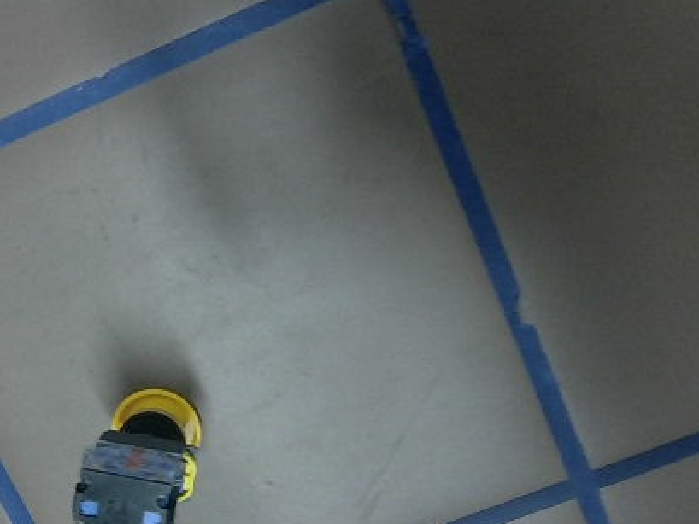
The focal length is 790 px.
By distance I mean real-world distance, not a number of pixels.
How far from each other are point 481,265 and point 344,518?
12.9cm

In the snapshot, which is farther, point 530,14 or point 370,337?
point 370,337

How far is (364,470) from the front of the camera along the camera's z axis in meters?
0.353

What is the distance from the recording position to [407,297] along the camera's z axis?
340 mm

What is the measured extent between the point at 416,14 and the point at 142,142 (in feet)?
0.395

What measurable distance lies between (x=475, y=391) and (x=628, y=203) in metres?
0.100

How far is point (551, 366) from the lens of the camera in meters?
0.349

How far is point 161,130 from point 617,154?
18.5cm

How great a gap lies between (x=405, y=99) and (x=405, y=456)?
155 millimetres

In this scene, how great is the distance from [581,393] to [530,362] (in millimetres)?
27

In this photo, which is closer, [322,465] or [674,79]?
[674,79]

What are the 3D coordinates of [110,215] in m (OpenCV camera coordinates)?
(-0.100, -0.019, 0.325)

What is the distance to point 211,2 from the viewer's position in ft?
1.022

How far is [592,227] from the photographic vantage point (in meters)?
0.339

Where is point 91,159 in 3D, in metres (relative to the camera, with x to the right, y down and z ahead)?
(-0.106, -0.042, 0.320)

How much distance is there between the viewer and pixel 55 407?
1.113 feet

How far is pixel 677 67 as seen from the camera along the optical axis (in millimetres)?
329

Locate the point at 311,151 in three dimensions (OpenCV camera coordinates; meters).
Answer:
(-0.016, -0.045, 0.325)

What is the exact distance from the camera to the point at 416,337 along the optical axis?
13.51 inches

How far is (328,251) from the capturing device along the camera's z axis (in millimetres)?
334
